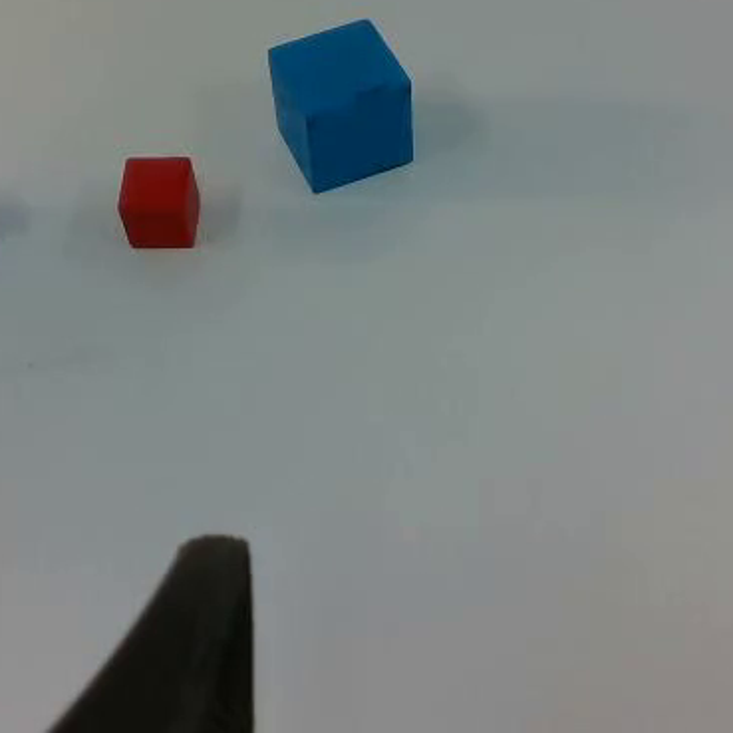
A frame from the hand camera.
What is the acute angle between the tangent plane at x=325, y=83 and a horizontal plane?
0 deg
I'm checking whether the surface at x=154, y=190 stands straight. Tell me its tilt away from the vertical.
84 deg
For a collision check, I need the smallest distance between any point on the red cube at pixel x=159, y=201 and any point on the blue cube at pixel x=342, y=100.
4.5 centimeters
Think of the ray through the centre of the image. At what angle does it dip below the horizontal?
53 deg
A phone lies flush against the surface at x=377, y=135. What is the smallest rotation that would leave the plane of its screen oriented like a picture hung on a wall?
0 deg
